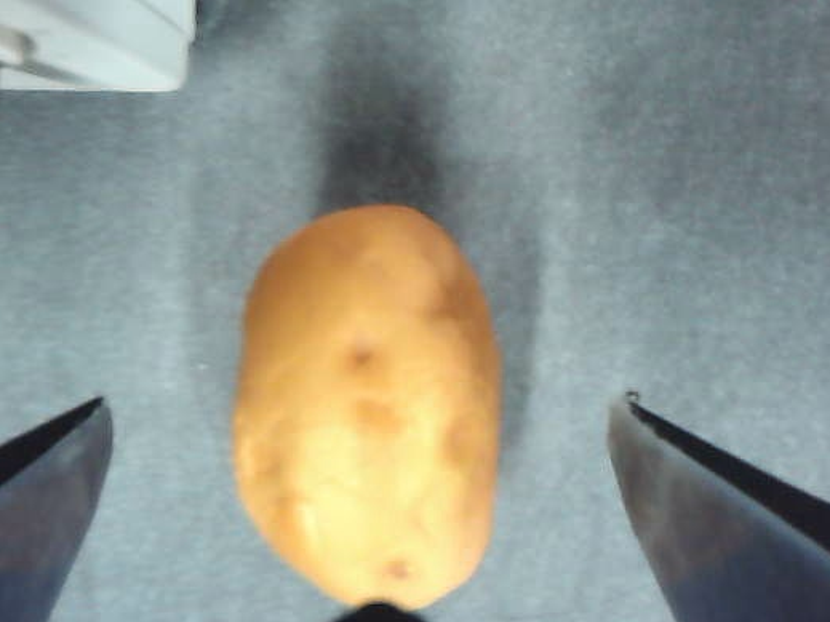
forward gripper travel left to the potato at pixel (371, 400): 1.4 centimetres
